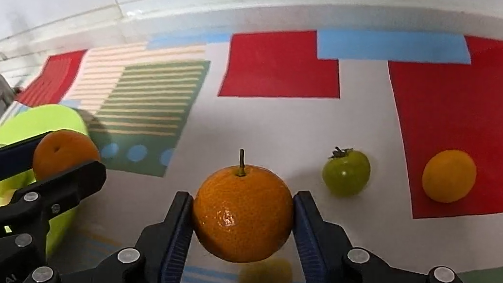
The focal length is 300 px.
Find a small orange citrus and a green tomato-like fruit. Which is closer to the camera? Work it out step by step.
Small orange citrus: pixel (449, 176), depth ≈ 14.1 cm
Green tomato-like fruit: pixel (345, 173), depth ≈ 16.3 cm
Depths: 14.1 < 16.3
Answer: small orange citrus
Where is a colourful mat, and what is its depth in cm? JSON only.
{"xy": [495, 124], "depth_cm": 17.7}
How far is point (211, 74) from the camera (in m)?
0.28
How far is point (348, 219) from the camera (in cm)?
16.4
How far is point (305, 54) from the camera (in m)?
0.27
